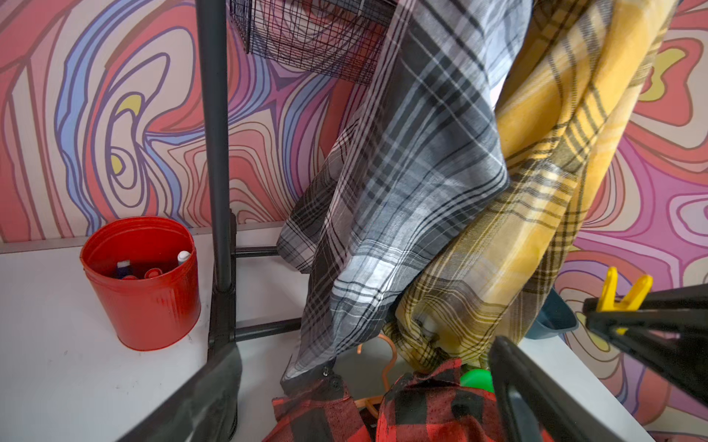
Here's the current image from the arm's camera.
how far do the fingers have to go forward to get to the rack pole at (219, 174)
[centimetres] 21.1
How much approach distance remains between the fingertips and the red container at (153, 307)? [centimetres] 16.4
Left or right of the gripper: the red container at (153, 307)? left
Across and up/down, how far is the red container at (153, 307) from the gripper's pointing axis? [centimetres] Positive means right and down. [-25.0, 14.3]
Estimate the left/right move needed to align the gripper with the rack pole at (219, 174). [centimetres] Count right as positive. -15.4
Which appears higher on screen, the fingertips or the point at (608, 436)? the fingertips
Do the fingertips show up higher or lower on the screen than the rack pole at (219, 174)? lower
